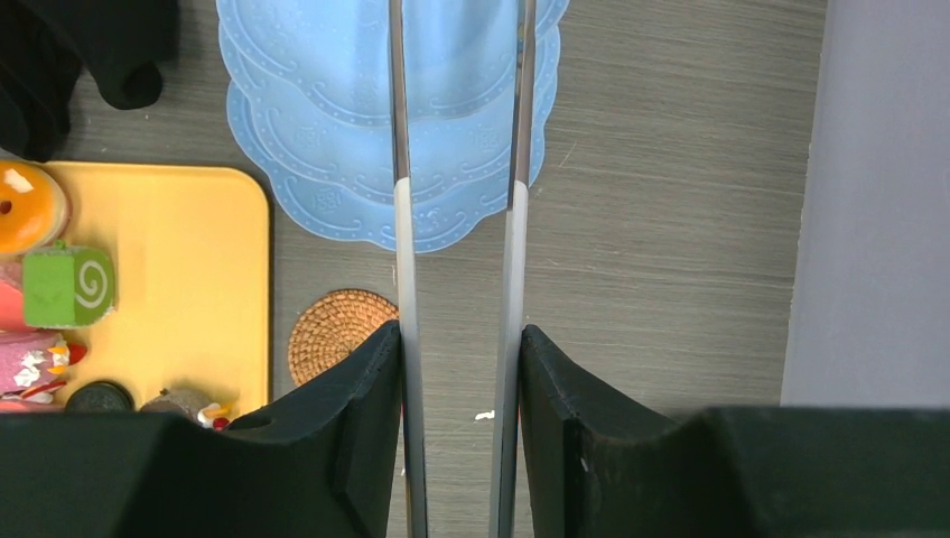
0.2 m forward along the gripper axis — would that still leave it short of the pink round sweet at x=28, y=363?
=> no
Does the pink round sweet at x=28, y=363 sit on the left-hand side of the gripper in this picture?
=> yes
